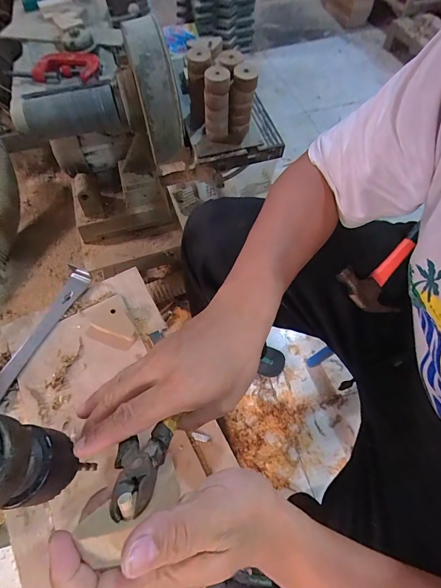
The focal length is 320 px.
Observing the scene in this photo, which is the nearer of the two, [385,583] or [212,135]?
[385,583]

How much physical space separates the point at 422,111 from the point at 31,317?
0.515 metres

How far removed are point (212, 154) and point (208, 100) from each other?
0.081 meters

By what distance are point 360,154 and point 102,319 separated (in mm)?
376

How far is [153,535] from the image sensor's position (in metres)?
0.165

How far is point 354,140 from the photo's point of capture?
31.5 centimetres

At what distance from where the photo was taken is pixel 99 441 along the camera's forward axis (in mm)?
224

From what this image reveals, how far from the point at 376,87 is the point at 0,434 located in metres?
1.918

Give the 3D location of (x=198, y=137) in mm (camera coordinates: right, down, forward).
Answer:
(-39, -277, 567)

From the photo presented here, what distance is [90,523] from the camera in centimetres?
18.7

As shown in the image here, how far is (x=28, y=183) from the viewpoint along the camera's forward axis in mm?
1319

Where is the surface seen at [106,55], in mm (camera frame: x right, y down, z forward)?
(-232, -488, 656)

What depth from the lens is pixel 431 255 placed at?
0.964ft

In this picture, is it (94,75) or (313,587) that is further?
(94,75)

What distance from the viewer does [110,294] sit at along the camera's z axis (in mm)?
482

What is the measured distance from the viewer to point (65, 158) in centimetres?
76.1

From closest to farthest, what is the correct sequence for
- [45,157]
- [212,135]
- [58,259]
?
1. [212,135]
2. [58,259]
3. [45,157]

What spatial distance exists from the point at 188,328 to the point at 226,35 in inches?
67.88

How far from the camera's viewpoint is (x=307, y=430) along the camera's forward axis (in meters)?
0.825

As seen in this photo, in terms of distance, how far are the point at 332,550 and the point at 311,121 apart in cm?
154.2

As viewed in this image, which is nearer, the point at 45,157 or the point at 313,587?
the point at 313,587

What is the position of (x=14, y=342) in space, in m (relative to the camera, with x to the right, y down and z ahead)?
(-0.289, 0.067, 0.450)

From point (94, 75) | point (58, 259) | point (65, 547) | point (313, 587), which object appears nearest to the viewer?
point (65, 547)
